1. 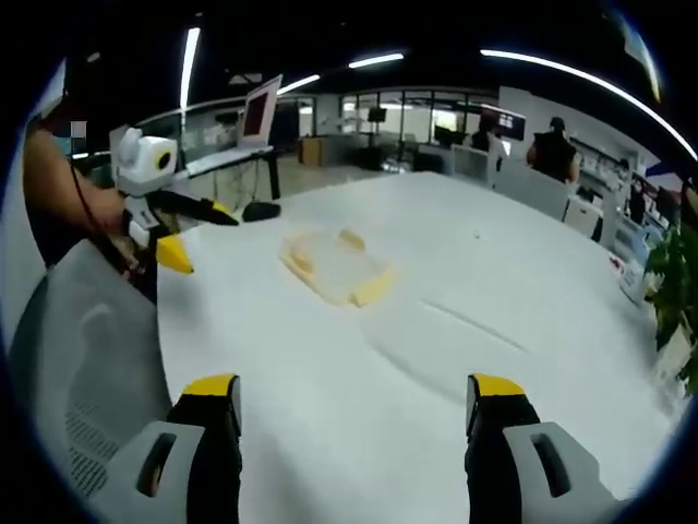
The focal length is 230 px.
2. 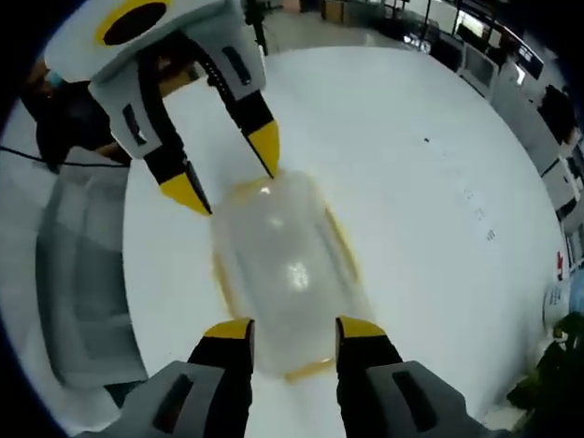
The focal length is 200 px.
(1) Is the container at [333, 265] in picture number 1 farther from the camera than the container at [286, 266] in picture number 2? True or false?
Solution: True.
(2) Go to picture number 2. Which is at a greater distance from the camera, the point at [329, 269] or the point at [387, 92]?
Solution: The point at [387, 92].
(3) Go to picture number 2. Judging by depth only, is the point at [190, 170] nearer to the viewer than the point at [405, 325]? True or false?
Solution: True.
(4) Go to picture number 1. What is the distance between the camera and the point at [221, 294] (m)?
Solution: 0.3m.
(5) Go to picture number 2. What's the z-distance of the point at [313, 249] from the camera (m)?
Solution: 0.2m.
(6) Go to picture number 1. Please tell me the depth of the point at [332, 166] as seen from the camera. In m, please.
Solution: 4.9m.
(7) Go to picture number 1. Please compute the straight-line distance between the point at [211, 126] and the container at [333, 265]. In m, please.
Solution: 6.2m.
